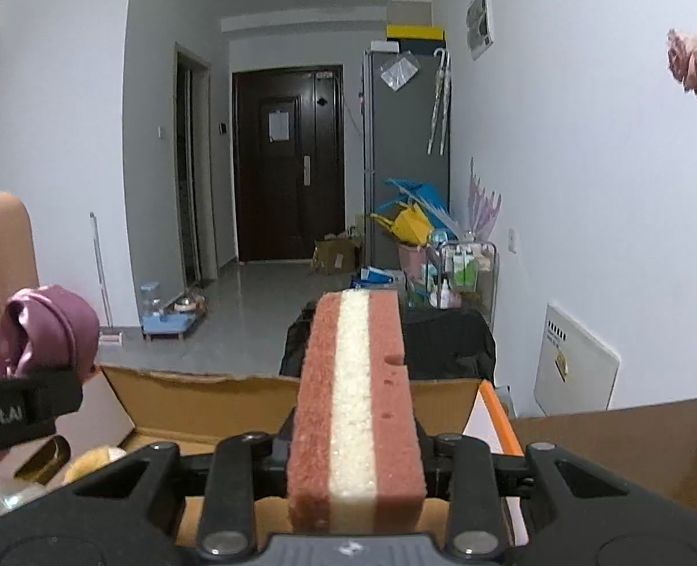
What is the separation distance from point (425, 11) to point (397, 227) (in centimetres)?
201.8

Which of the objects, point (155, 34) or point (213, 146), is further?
point (213, 146)

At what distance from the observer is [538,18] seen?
1.133 m

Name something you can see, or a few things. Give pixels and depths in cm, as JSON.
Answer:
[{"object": "bow", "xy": [12, 338], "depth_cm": 14.1}]

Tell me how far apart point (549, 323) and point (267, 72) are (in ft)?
13.515

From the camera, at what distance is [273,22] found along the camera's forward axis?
3.791m

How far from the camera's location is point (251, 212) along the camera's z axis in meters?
4.595

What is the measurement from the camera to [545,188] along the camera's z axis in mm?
1263

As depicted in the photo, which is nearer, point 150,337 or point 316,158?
point 150,337

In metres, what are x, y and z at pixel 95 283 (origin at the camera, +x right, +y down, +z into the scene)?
(-1.664, -0.027, 2.471)

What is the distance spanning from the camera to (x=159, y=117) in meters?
2.747

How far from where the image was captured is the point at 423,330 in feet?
3.280

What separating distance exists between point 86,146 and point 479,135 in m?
2.317

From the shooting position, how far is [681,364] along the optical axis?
2.004 ft

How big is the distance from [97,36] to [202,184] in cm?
178.9

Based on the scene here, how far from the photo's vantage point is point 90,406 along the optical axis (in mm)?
303

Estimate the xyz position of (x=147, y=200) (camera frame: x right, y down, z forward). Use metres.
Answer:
(-1.365, -0.584, 2.656)

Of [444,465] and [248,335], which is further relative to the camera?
[248,335]
